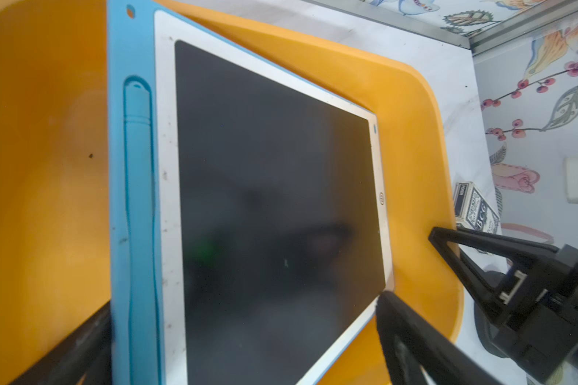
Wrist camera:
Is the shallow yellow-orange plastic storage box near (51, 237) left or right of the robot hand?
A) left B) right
A) left
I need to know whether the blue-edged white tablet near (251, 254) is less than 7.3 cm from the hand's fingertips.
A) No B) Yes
B) Yes
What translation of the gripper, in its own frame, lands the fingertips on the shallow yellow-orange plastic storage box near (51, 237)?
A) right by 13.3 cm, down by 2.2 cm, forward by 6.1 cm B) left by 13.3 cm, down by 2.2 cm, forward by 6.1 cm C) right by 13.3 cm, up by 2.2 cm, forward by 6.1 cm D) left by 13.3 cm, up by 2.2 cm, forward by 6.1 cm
B) left by 13.3 cm, down by 2.2 cm, forward by 6.1 cm
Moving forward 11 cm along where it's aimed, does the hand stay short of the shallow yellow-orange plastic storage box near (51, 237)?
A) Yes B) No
B) No
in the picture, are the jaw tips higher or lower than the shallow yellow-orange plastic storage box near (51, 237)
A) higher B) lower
B) lower
